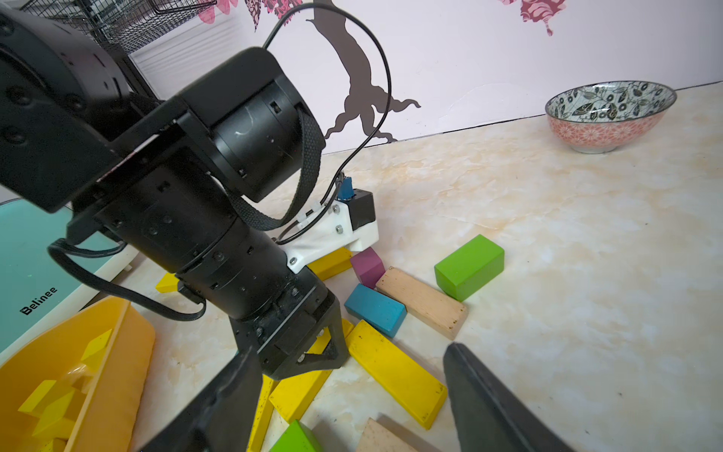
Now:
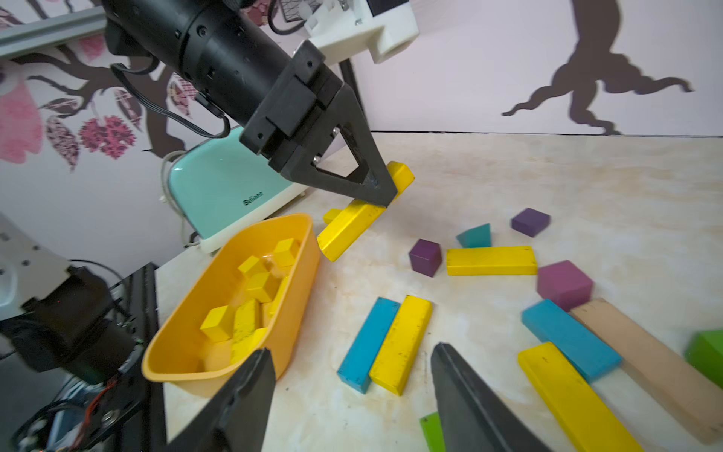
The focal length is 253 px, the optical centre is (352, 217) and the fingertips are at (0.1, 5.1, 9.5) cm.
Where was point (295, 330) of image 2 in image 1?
[124, 444]
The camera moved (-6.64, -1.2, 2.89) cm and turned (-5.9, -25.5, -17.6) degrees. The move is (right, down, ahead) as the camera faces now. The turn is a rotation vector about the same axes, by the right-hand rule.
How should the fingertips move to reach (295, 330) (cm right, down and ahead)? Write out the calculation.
Same point in image 1: (124, 444)
Lens distortion: small
With the camera's turn undone = (124, 444) rotated by (5.9, 25.5, 17.6) degrees = (249, 313)
Shift in x = 249 − 295 = -46 px
Pixels from centre = 249 − 352 = -103 px
Depth = (focal length × move right − pixels from centre × move ahead) ÷ shift = (253 × (-6.64) − (-103) × 2.89) ÷ (-46) = (-1679.92 − (-297.67)) ÷ (-46) = -1382.25 ÷ (-46) = 30.0 cm
Right of the camera ≈ -6.8 cm
Down from the camera ≈ 12.5 cm
Offset = (right, down, depth) − fingertips = (-6.8, 12.5, 30.0) − (0.1, 5.1, 9.5) = (-6.9, 7.4, 20.5) cm
Between the fingers? no
